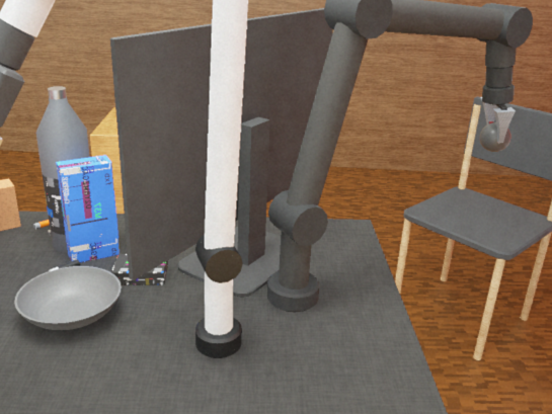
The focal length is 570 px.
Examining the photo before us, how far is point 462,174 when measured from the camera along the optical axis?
2383 mm

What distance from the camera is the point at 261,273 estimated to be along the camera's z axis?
1035 mm

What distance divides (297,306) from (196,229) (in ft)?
0.688

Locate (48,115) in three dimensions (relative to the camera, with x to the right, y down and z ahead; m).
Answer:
(-0.404, -0.161, 0.997)

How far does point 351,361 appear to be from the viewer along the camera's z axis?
0.844 metres

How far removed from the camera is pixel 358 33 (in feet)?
2.629

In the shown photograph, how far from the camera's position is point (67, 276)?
967mm

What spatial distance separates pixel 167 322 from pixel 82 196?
0.938 feet

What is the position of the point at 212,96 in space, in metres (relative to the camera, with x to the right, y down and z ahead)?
(-0.078, -0.135, 0.692)

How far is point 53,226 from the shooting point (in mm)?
1076

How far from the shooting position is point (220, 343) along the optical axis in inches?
32.35

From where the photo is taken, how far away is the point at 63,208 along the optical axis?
1028 mm

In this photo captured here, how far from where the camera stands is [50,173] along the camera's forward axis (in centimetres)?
102.4

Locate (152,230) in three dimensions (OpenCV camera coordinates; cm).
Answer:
(-18.5, 3.5, 84.5)

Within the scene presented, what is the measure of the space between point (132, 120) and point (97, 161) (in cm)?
29.5
